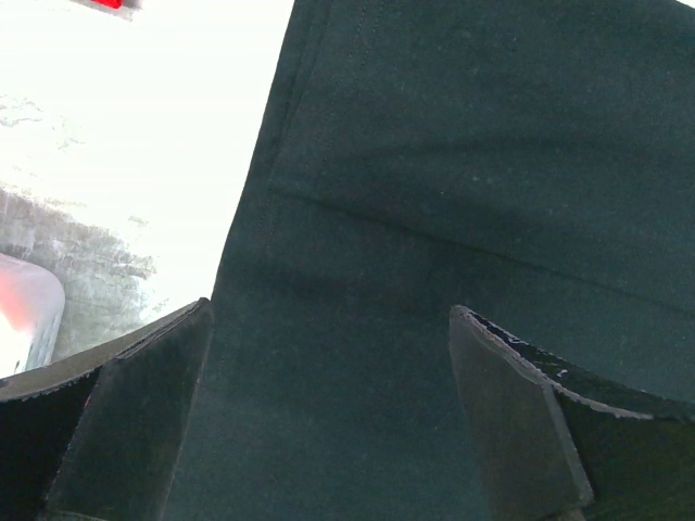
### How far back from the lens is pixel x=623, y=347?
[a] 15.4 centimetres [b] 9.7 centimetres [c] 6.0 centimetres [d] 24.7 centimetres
d

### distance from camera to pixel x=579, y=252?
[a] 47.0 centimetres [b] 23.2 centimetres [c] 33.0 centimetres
b

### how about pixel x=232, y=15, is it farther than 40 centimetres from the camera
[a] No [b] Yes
a

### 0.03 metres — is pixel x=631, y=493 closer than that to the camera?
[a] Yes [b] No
b

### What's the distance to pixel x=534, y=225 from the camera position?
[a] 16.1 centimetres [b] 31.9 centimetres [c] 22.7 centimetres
c

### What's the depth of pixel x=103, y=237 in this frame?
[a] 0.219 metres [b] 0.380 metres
a

